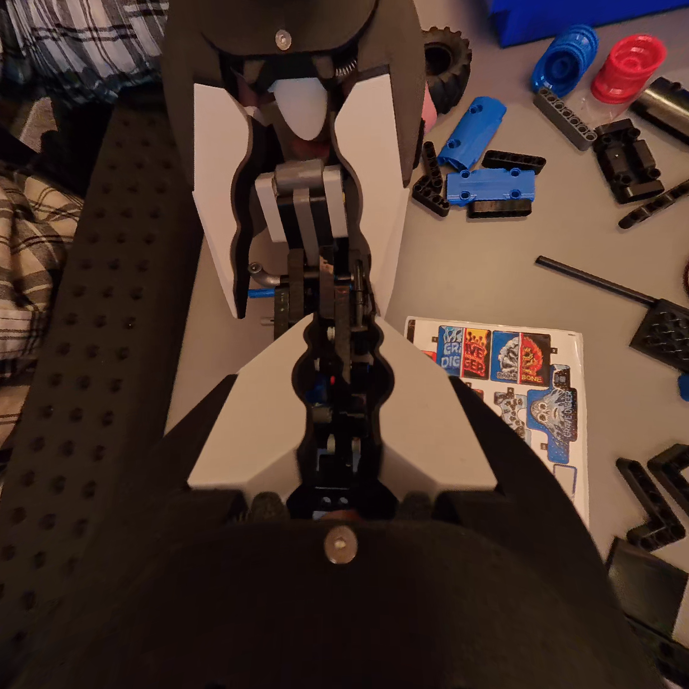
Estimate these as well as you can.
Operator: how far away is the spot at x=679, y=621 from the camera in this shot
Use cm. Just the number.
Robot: 14.2
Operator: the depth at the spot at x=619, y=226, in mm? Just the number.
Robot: 185
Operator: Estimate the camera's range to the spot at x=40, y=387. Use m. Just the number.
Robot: 0.199
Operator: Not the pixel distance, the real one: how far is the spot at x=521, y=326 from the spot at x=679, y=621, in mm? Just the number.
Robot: 162
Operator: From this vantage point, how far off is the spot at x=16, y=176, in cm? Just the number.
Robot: 26.1
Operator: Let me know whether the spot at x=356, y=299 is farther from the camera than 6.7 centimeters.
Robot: yep
